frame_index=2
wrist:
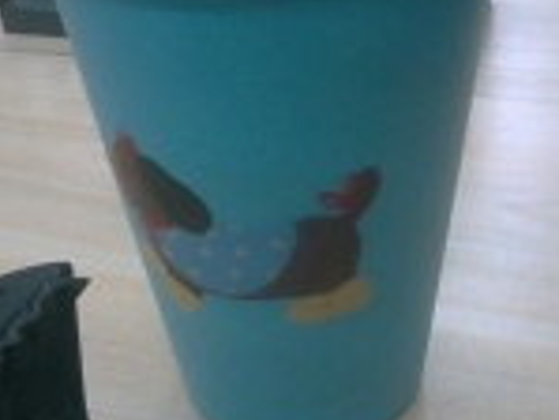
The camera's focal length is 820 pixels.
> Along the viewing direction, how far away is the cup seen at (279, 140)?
0.130m
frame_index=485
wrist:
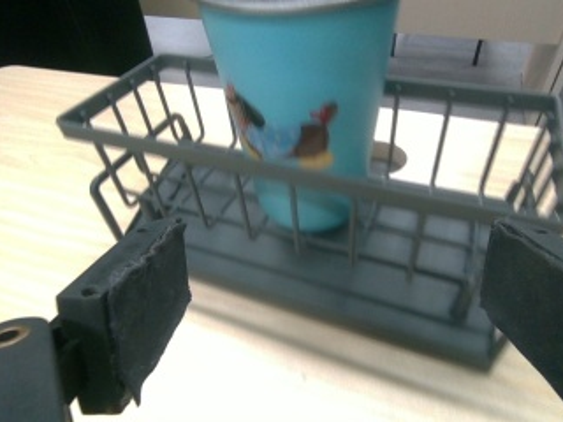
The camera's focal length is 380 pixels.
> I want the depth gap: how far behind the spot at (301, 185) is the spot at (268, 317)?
0.069m
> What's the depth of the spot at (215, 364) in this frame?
0.206m
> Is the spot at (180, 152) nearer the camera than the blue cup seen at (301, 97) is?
nope
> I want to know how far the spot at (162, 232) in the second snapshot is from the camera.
0.087m
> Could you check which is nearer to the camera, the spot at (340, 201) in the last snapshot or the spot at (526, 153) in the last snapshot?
the spot at (340, 201) in the last snapshot
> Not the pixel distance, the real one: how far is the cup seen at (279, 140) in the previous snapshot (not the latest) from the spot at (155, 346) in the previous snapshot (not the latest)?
0.105m
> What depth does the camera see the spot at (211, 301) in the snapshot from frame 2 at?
0.157m
